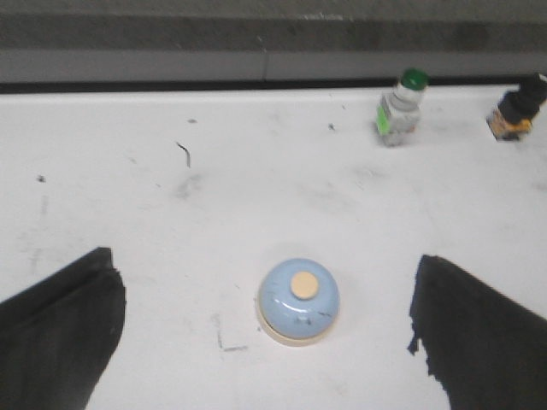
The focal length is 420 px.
Between the spot at pixel (213,48) and the spot at pixel (152,284), which is nearer the lens?
=> spot at pixel (152,284)
How far back from the lens is the spot at pixel (387,334), in centimeters? Just the number.
=> 31.9
Camera distance of the spot at pixel (355,44), in centimeters? Just the number.
=> 42.9
how far away is the spot at pixel (503,333) from the camera in this shot
Answer in centimeters. Just the number.
=> 7.2
Tell me if the spot at pixel (377,208) is beyond 54 cm from the camera.
=> No
Give the depth of the spot at pixel (149,61) relative to the camera. Answer in centimeters. Just the number.
=> 42.6
What's the 3D distance the spot at pixel (503,333) to the spot at pixel (152,284), in centimeters? Just the number.
=> 29.1
